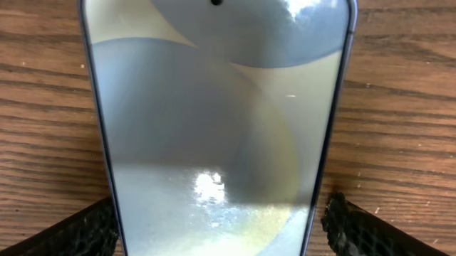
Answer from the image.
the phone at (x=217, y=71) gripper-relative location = Left: 2 millimeters / up: 56 millimeters / forward: 2 millimeters
